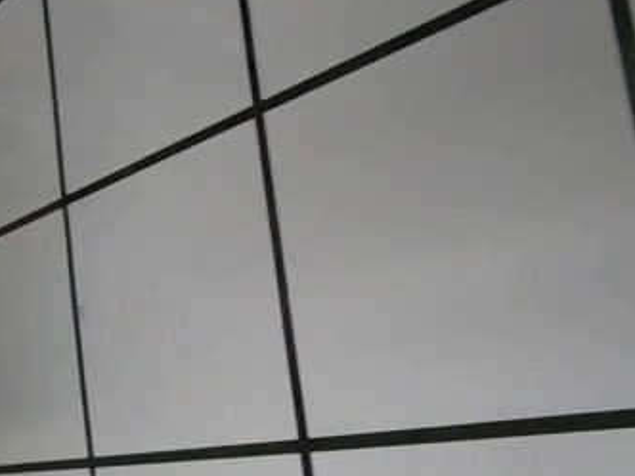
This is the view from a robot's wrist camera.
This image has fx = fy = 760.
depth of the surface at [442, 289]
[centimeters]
It's about 19.0 cm away.
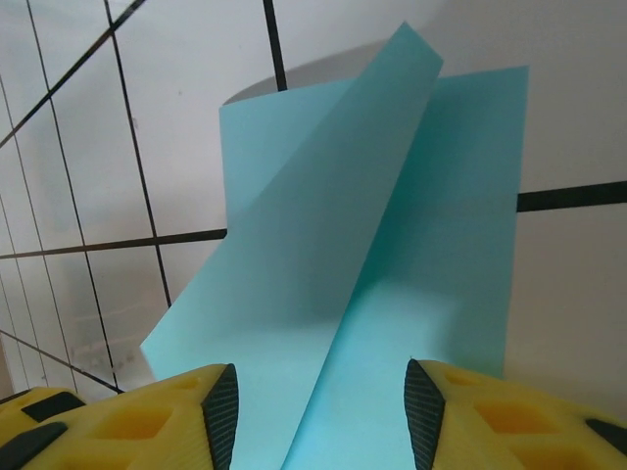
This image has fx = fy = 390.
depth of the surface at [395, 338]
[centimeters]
It's about 10.8 cm away.
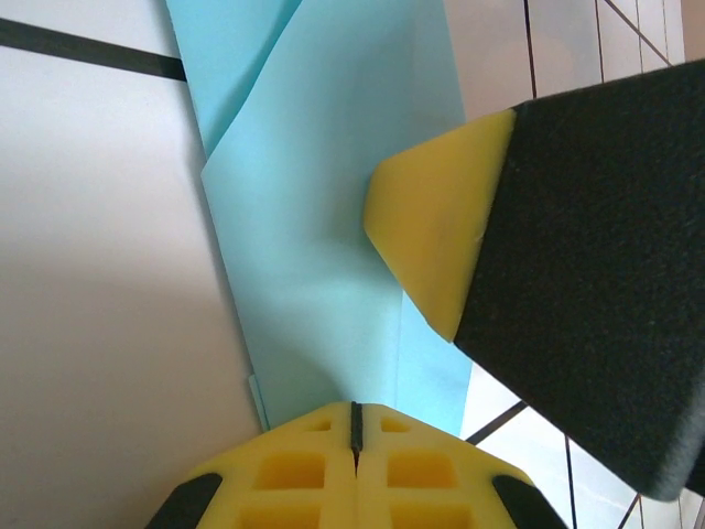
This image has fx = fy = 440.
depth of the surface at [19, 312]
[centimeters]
It's about 6.0 cm away.
